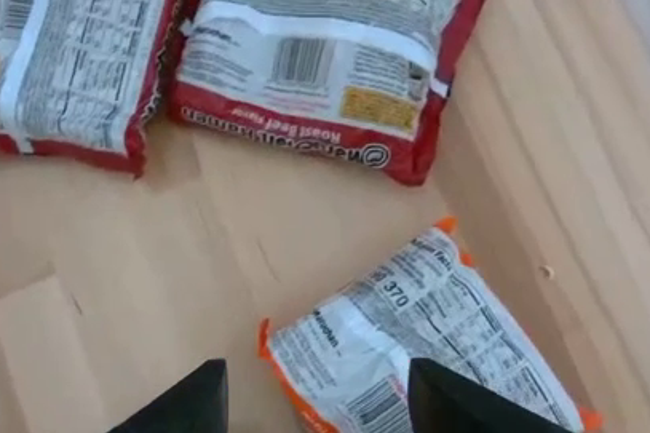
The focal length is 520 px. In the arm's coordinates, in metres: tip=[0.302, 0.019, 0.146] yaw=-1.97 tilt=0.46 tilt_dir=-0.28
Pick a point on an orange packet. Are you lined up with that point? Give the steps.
Orange packet: at (379, 353)
Going straight down, the gripper lands at: (316, 360)
Offset right in the picture ≈ 0.027 m
Offset up in the picture ≈ 0.003 m
Picture right, in the arm's axes = (cos(yaw), sin(yaw)) = (cos(-1.97), sin(-1.97)) = (-0.389, -0.921)
Picture up, in the arm's axes = (-sin(yaw), cos(yaw)) = (0.921, -0.389)
Move = offset right · picture right + offset up · picture up = 0.027 · (-0.389, -0.921) + 0.003 · (0.921, -0.389) = (-0.008, -0.026) m
Target = tip + move = (0.302, 0.019) + (-0.008, -0.026) = (0.294, -0.007) m
Distance to move = √((-0.008)² + (-0.026)²) = 0.027 m
Lined up (within 0.02 m)? 0.027 ≥ 0.02, so no
